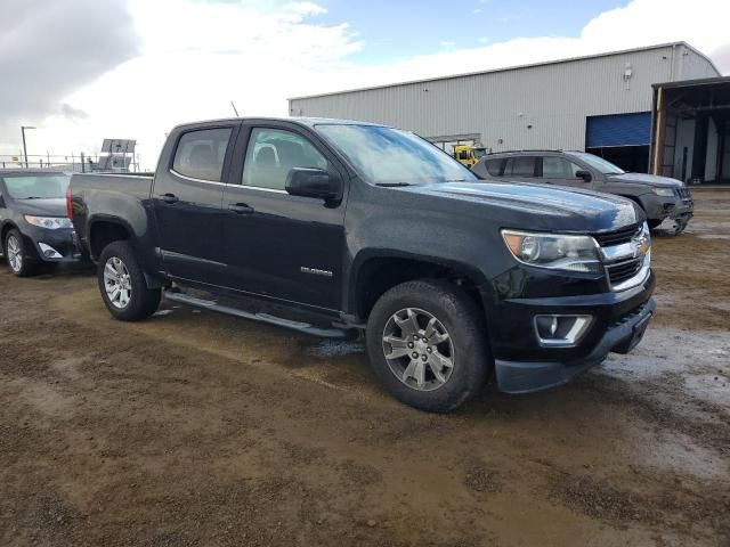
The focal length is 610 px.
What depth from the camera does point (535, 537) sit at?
2586 mm

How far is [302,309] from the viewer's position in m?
4.40

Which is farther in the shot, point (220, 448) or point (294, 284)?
point (294, 284)

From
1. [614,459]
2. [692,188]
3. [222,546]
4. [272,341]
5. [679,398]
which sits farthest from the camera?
[692,188]

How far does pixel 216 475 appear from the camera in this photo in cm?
309

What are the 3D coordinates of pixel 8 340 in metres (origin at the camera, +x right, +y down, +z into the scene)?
(-3.22, 0.60, 5.54)

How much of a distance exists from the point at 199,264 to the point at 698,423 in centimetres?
374

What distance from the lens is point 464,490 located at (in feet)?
9.68

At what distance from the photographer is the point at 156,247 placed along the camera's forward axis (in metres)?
5.41

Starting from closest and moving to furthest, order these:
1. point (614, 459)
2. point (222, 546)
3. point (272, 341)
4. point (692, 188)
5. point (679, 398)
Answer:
point (222, 546) < point (614, 459) < point (679, 398) < point (272, 341) < point (692, 188)

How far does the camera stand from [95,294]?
24.6 feet

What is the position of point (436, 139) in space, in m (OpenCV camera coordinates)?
(4.47, -8.40, 38.44)

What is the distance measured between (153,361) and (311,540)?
107 inches

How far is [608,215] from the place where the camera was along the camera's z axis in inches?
141

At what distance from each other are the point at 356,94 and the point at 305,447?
40527mm

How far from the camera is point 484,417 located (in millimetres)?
3771

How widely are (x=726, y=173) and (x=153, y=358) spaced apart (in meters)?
47.0

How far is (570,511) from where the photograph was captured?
2766mm

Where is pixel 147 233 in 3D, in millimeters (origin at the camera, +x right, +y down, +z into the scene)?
(-1935, -361, 5461)

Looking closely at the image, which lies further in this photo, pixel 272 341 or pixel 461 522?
pixel 272 341

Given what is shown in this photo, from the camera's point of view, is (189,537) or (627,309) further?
(627,309)

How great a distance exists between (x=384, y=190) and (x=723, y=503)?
2.44 meters

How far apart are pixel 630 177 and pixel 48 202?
991 cm
